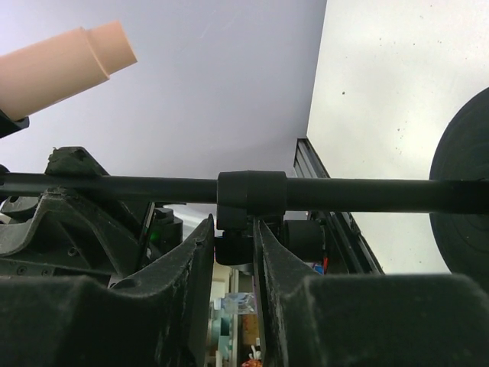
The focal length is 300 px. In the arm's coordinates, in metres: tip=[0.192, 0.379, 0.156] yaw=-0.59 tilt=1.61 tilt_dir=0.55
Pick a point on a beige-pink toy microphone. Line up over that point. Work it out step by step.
Beige-pink toy microphone: pixel (41, 74)
Spot straight below the gripper: (234, 224)
Gap right in the picture ~ 0.058 m, ignoring height (the point only appears left of the landing spot because of the viewpoint)
Gap up in the picture ~ 0.051 m
Picture right, in the arm's axes = (cos(yaw), sin(yaw)) = (cos(-0.59), sin(-0.59)) = (0.831, -0.556)
Picture up, in the arm's axes = (-sin(yaw), cos(yaw)) = (0.556, 0.831)
Move = gap right * picture right + gap up * picture up = 0.058 * (0.831, -0.556) + 0.051 * (0.556, 0.831) = (0.077, 0.010) m
New position = tip + move = (0.192, 0.379) + (0.077, 0.010) = (0.269, 0.389) m
Distance to move = sqrt(0.077**2 + 0.010**2) = 0.078 m
Lined up already (within 0.02 m)? 0.078 >= 0.02, so no
